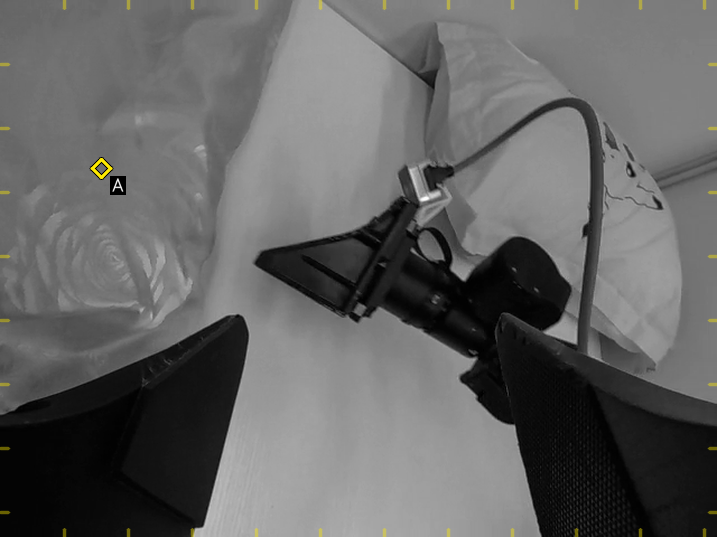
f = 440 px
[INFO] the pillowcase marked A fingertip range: 24.4 cm
